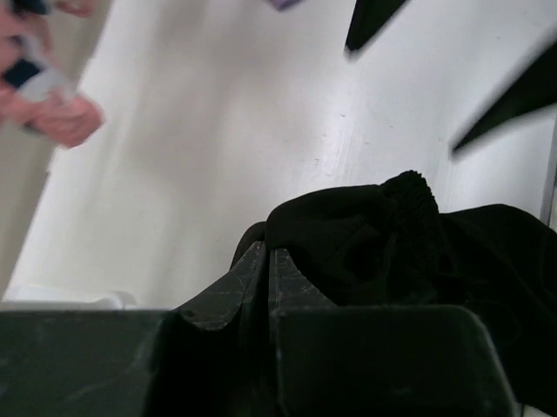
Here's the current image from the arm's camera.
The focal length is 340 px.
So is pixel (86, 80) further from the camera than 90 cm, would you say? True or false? false
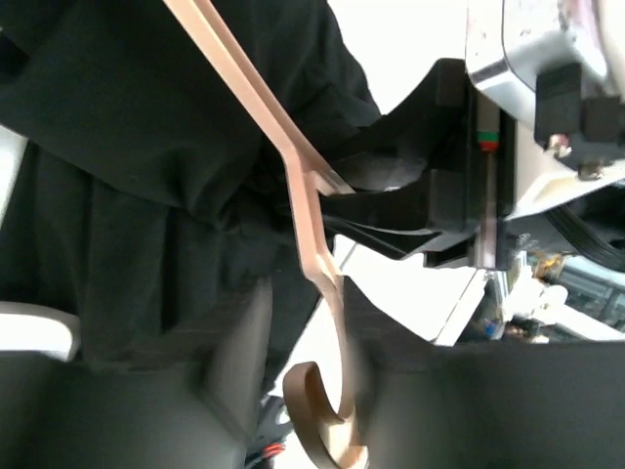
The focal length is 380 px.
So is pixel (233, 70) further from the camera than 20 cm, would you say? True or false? false
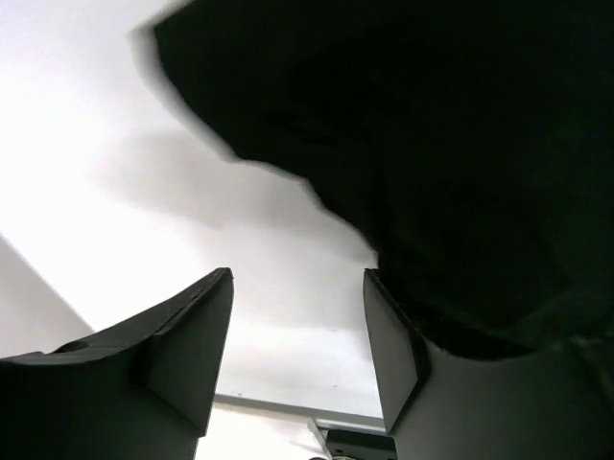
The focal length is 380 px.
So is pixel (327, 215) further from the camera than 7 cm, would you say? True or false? true
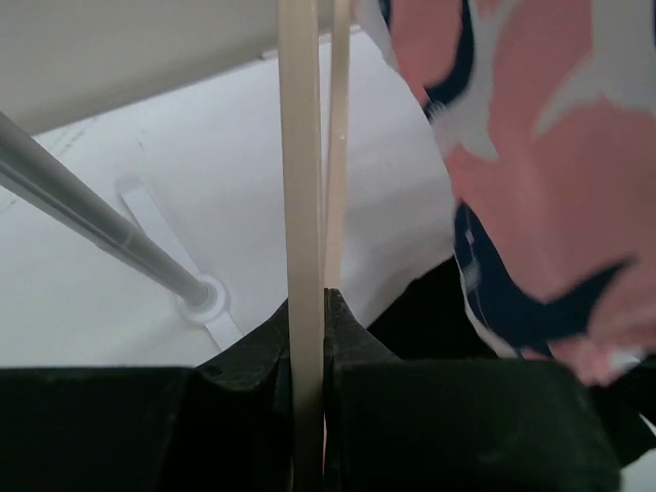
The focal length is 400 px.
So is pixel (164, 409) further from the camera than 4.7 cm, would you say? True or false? false
